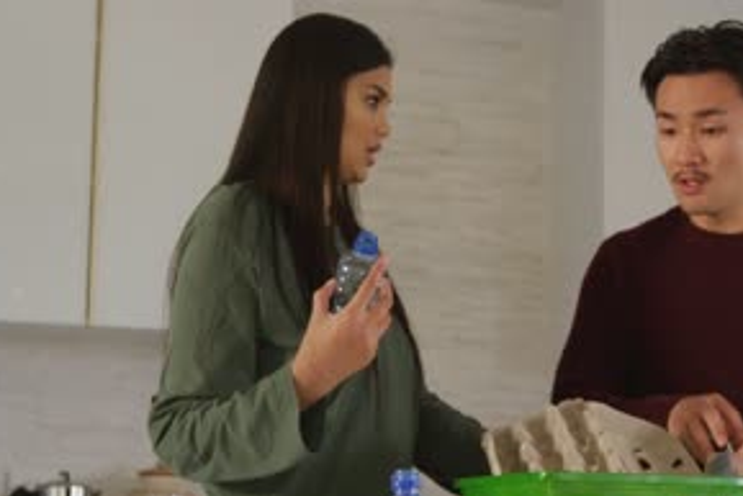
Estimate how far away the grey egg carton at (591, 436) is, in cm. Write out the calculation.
Opposite edges: (483, 442), (679, 442)
Real size: about 19.8 cm
Size in pixels = 679 - 483 = 196 px
Focal length: about 1510 px
Depth = focal length * real size / size in pixels = 1510 * 19.8 / 196 = 152.5 cm
